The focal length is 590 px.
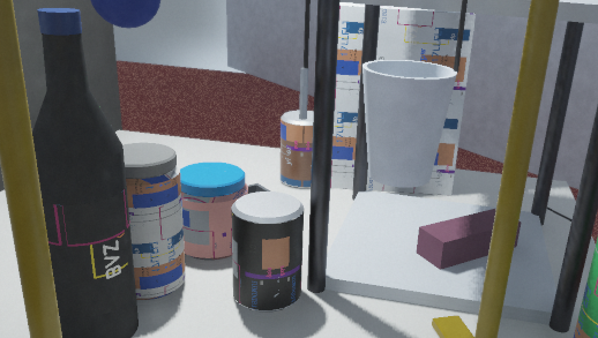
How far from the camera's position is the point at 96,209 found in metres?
0.517

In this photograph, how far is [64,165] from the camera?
0.495m

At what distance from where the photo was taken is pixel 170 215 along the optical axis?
62.0 cm

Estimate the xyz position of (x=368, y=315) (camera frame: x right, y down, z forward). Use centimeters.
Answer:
(7.5, 15.5, 62.0)

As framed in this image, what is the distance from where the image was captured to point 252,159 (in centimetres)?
105.9

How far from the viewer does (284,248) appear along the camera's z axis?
0.599m

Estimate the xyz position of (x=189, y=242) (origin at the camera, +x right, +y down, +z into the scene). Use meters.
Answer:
(-0.128, 0.088, 0.716)

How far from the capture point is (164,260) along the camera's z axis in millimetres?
630

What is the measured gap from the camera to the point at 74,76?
1.627ft

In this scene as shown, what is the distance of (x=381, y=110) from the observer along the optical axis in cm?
40.8

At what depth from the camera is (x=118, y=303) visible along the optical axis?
55.9cm
